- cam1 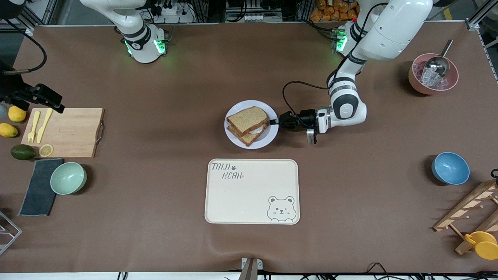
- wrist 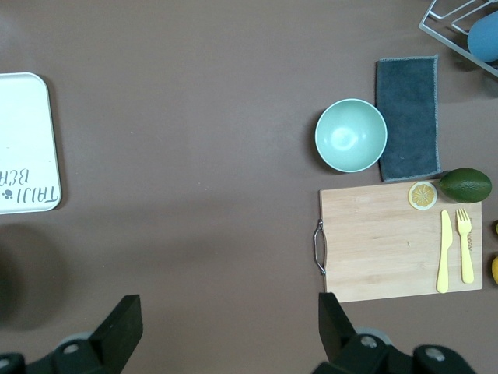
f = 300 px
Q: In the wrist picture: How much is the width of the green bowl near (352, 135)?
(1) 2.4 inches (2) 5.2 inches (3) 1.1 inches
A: (2)
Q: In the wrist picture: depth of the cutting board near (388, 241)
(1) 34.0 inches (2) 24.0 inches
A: (2)
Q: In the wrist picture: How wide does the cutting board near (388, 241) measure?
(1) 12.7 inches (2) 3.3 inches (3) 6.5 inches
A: (1)
